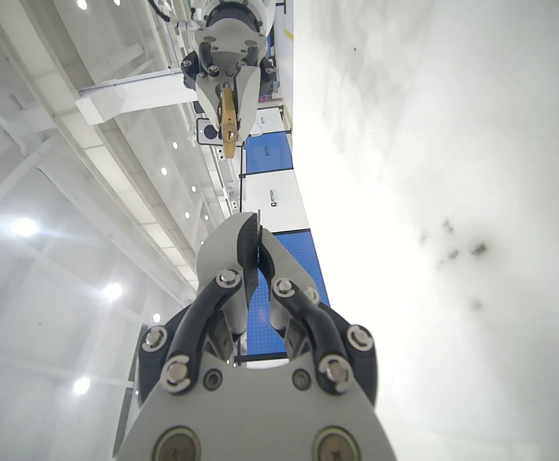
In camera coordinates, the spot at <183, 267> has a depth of 562.6cm.
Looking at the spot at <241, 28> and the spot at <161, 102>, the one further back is the spot at <161, 102>.
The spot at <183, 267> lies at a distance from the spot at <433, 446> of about 600.2cm.
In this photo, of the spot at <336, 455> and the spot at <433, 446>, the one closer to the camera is the spot at <336, 455>.
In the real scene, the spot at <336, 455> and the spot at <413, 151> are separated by 18.9cm, point to point.
